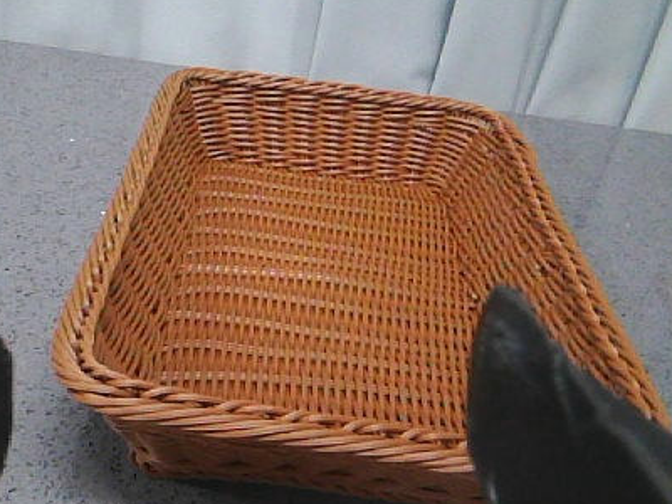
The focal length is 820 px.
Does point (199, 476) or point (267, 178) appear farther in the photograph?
point (267, 178)

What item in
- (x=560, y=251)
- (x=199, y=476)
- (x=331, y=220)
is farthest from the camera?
(x=331, y=220)

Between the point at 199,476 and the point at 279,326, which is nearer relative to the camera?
the point at 199,476

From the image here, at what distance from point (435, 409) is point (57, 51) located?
50.8 cm

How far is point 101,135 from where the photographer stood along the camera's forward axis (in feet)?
1.971

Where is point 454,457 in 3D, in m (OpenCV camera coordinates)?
(0.041, 0.073, 0.305)

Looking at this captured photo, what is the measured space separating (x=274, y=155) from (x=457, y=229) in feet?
0.453

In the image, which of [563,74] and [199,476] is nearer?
[199,476]

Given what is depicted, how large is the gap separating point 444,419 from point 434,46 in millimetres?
441

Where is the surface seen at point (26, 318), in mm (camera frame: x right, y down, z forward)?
(-160, 34, 417)

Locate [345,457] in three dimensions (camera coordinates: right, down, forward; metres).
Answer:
(0.003, 0.073, 0.302)

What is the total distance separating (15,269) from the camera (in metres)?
0.448

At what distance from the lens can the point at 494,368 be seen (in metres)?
0.109

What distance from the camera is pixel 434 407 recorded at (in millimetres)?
407

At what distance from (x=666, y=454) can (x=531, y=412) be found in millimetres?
19

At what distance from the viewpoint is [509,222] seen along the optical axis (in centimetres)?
49.6

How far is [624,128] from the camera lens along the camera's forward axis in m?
0.805

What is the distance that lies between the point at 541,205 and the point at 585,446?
0.406m

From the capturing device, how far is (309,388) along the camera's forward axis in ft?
1.316

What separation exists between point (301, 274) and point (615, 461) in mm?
393

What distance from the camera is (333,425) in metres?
0.304

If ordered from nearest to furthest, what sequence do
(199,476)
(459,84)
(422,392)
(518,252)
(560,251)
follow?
(199,476) → (422,392) → (560,251) → (518,252) → (459,84)

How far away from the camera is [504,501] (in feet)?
0.346
